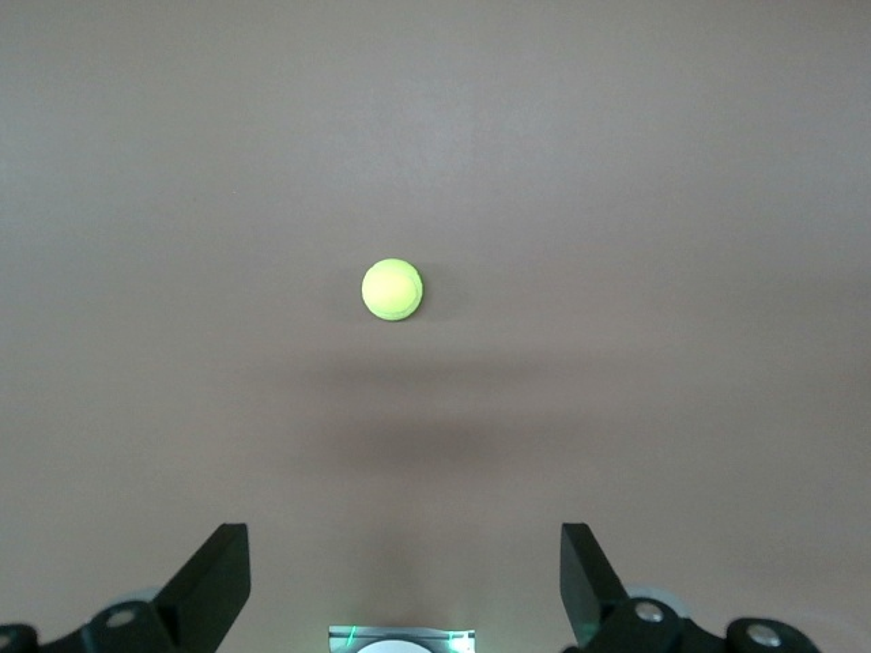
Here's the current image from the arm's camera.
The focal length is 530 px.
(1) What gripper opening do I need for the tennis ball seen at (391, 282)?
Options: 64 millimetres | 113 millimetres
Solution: 64 millimetres
